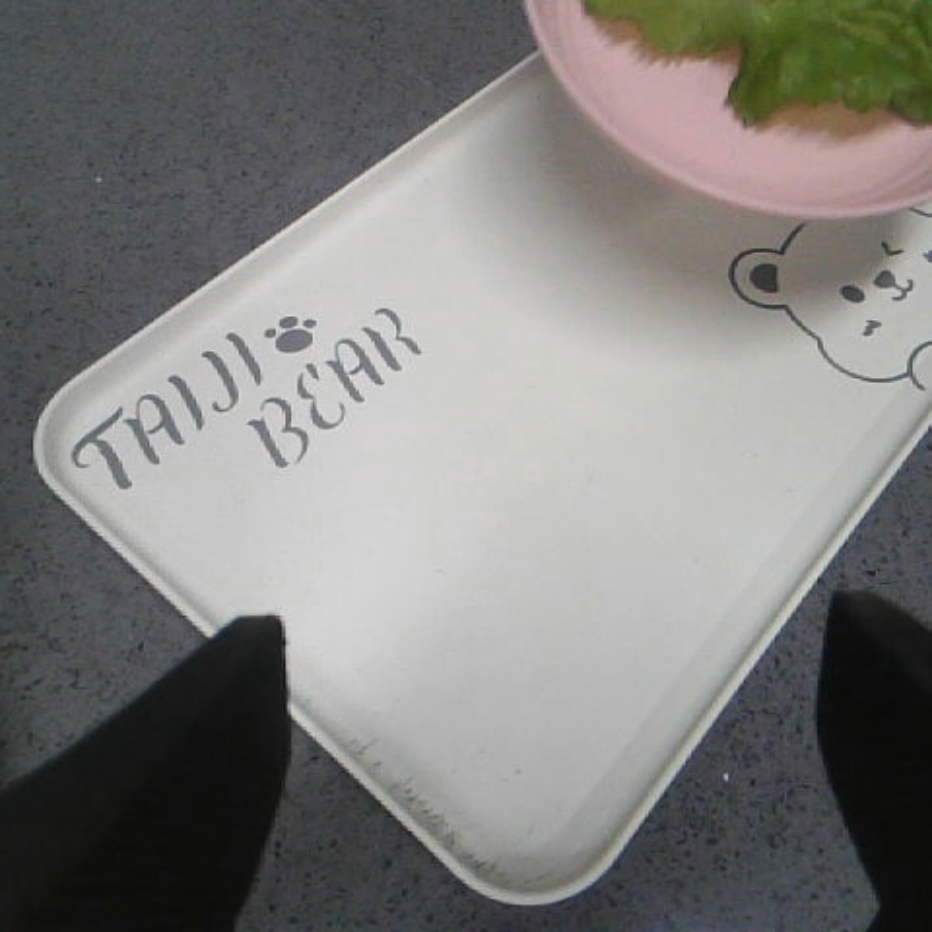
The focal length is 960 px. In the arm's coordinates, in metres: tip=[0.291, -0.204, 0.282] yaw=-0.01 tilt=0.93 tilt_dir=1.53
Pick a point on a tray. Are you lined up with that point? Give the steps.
Tray: at (534, 422)
Where the gripper would land, going straight down: (503, 876)
Gap right in the image ≈ 0.009 m
Gap up in the image ≈ 0.167 m
Image right, in the arm's axes = (cos(yaw), sin(yaw)) = (cos(-0.01), sin(-0.01)) = (1.000, -0.010)
Image up, in the arm's axes = (-sin(yaw), cos(yaw)) = (0.010, 1.000)
Move = gap right · image right + gap up · image up = 0.009 · (1.000, -0.010) + 0.167 · (0.010, 1.000) = (0.011, 0.167) m
Goal = tip + move = (0.291, -0.204) + (0.011, 0.167) = (0.302, -0.037) m
Length of the move = √(0.011² + 0.167²) = 0.167 m
Lined up (within 0.02 m)? 0.167 ≥ 0.02, so no
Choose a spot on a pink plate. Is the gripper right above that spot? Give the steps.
Pink plate: at (818, 160)
Where the gripper would land, going straight down: (503, 876)
Gap right in the image ≈ 0.114 m
Gap up in the image ≈ 0.243 m
Image right, in the arm's axes = (cos(yaw), sin(yaw)) = (cos(-0.01), sin(-0.01)) = (1.000, -0.010)
Image up, in the arm's axes = (-sin(yaw), cos(yaw)) = (0.010, 1.000)
Move = gap right · image right + gap up · image up = 0.114 · (1.000, -0.010) + 0.243 · (0.010, 1.000) = (0.116, 0.242) m
Goal = tip + move = (0.291, -0.204) + (0.116, 0.242) = (0.407, 0.038) m
Length of the move = √(0.116² + 0.242²) = 0.268 m
Lined up (within 0.02 m)? 0.268 ≥ 0.02, so no
